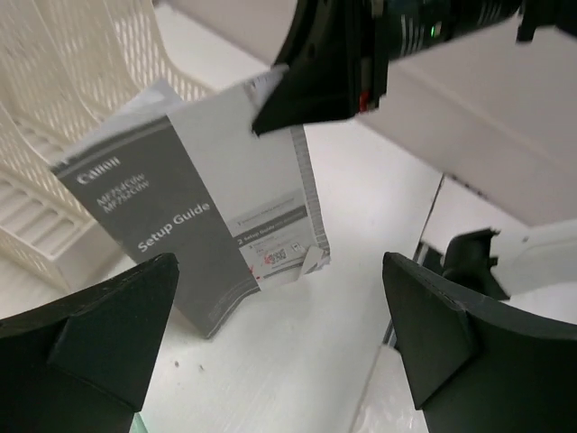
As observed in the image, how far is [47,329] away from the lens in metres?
0.072

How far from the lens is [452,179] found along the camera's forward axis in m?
0.702

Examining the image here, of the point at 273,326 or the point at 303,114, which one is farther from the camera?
the point at 273,326

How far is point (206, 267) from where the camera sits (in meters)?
0.339

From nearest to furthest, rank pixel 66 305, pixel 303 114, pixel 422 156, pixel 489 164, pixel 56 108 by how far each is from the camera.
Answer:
1. pixel 66 305
2. pixel 303 114
3. pixel 56 108
4. pixel 489 164
5. pixel 422 156

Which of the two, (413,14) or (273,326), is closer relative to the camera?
(413,14)

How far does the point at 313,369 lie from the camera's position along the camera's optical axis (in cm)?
42.5

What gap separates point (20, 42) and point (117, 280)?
0.505 m

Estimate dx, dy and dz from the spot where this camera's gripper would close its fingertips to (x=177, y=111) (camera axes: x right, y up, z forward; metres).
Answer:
(-0.074, 0.093, 0.095)

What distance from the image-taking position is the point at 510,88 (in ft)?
1.836

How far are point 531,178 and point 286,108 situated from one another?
572 mm

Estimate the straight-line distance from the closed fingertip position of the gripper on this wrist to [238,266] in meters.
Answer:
0.220

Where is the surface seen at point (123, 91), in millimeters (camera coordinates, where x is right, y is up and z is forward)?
(-262, 202, 545)

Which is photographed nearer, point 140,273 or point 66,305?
point 66,305

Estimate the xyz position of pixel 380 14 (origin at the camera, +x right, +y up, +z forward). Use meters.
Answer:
(0.054, 0.125, 0.212)

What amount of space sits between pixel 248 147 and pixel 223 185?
0.038 metres

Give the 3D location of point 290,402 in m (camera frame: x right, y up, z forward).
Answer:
(0.000, -0.205, 0.398)

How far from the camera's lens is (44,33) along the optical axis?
1.475ft

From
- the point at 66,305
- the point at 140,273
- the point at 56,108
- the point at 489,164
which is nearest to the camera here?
the point at 66,305

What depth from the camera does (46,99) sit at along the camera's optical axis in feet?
1.672

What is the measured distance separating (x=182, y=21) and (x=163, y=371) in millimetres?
698

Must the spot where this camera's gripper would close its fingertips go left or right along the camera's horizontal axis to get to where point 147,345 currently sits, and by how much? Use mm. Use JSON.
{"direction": "left", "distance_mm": 43}

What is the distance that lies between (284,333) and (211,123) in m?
0.283

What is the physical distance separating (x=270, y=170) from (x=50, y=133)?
0.381 m

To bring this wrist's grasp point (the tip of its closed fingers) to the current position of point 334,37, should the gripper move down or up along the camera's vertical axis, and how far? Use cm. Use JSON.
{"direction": "up", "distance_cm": 13.4}

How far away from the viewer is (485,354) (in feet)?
0.227

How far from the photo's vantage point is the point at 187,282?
1.098 ft
